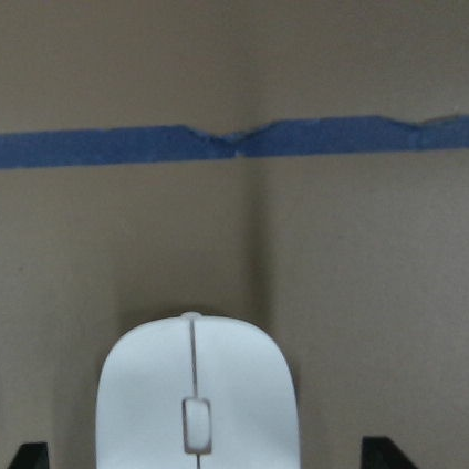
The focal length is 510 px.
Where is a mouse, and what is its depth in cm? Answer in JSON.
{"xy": [197, 423], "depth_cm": 14.2}
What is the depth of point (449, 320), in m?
0.15
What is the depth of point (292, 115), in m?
0.14
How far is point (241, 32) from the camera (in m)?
0.14
